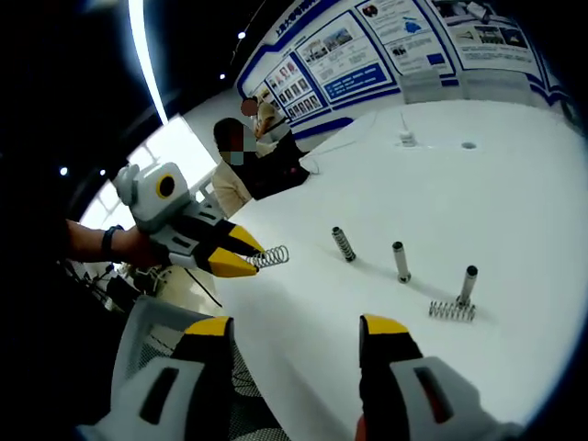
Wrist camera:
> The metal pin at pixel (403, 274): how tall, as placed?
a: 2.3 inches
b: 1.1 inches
a
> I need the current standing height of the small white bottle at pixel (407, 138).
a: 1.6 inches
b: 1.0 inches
a
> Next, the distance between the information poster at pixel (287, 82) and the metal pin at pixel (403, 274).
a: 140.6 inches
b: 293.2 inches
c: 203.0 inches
a
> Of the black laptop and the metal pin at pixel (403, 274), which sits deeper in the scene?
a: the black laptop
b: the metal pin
a
